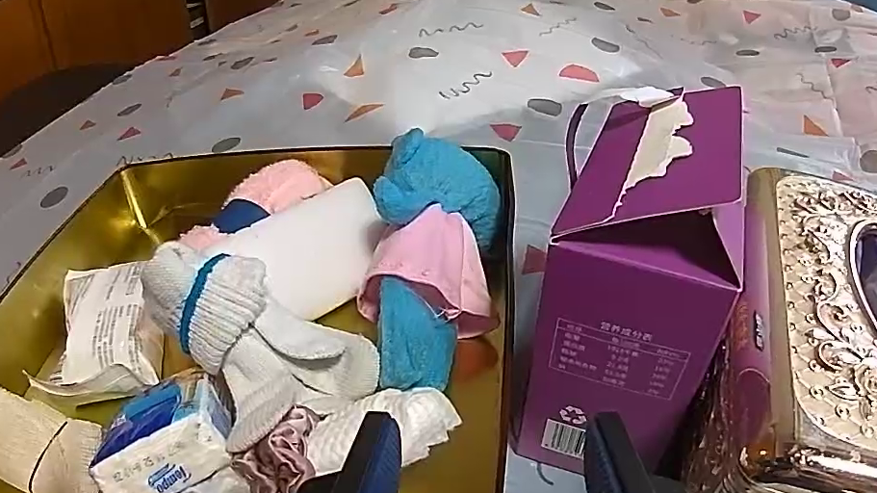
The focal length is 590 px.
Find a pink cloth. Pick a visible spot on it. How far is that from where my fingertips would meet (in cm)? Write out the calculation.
Where the fingertips would meet: at (496, 431), depth ≈ 12.9 cm
Pink cloth: at (432, 254), depth ≈ 27.2 cm
Forward = object depth - fingertip depth = 27.2 - 12.9 = 14.3 cm
Right of the fingertips ≈ -2.8 cm
Down from the fingertips ≈ -4.3 cm
Distance = √(forward² + right² + down²) = √(14.3² + (-2.8)² + (-4.3)²) = 15.2 cm
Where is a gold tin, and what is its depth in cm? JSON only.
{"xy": [849, 446], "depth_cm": 13.7}
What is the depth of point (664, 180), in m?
0.171
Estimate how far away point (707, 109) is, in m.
0.205
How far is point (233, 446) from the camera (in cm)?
18.7
